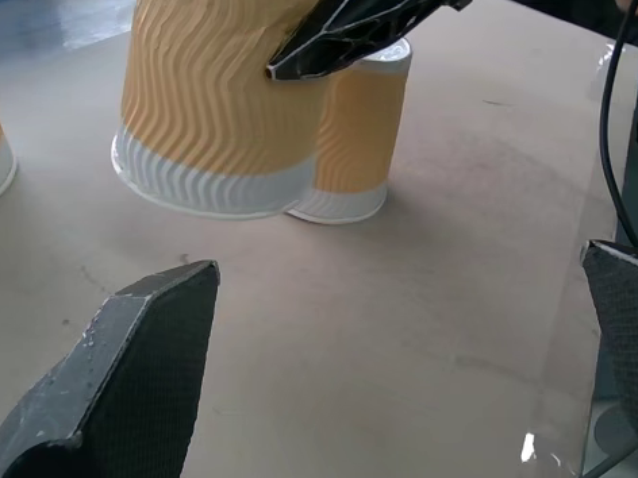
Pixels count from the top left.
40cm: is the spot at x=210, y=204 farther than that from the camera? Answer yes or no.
No.
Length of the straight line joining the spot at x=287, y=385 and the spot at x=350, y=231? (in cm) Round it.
10cm.
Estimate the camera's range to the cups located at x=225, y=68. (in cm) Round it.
16cm.
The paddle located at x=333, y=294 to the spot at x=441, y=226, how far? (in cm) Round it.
Not found.
